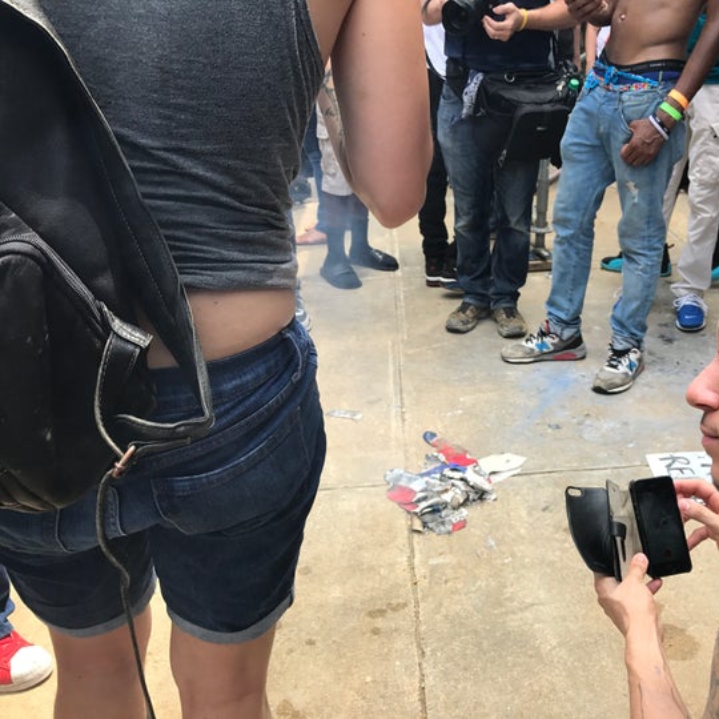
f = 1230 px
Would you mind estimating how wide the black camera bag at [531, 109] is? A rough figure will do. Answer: The real-world width of the black camera bag at [531, 109] is close to 1 foot.
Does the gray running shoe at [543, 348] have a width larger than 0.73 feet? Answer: no
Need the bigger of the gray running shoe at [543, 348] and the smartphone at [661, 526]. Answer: Physically, out of the smartphone at [661, 526] and the gray running shoe at [543, 348], the larger is the gray running shoe.
